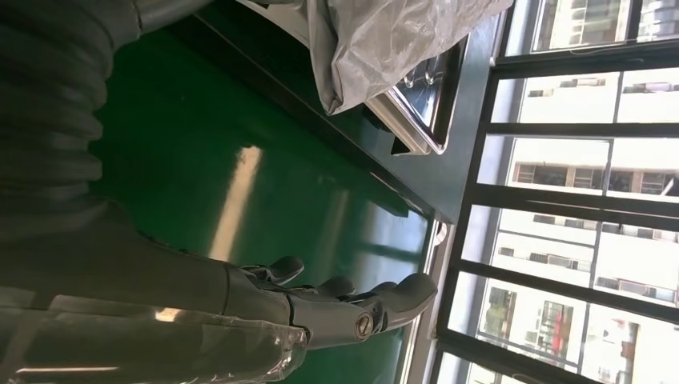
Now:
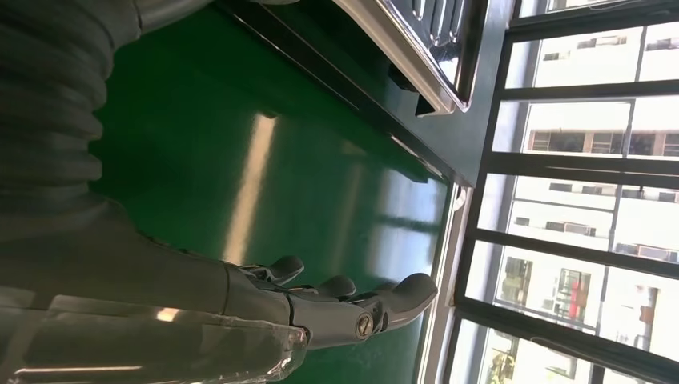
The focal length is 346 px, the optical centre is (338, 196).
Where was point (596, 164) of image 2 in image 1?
[577, 200]
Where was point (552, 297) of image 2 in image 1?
[535, 329]
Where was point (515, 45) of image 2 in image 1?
[500, 81]
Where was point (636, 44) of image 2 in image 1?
[614, 86]
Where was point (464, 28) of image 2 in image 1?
[441, 71]
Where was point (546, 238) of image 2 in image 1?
[529, 271]
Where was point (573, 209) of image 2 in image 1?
[556, 242]
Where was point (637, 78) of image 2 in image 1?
[615, 119]
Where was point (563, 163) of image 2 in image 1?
[545, 197]
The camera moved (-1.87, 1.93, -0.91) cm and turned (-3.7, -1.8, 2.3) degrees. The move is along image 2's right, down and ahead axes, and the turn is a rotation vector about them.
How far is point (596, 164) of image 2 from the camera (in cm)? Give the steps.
In image 1: (577, 200)
Lens distortion: small
Without the rotation = (577, 200) rotated by (3.7, 1.8, -2.3) degrees = (594, 167)
Disparity in y = 167 - 164 = 3 px, too small to triangulate
Depth by eye: about 229.4 cm
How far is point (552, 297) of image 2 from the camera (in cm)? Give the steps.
In image 1: (535, 329)
Lens distortion: small
Without the rotation = (535, 329) rotated by (3.7, 1.8, -2.3) degrees = (550, 298)
Disparity in x = 550 - 552 = -2 px, too small to triangulate
Depth by eye: about 231.4 cm
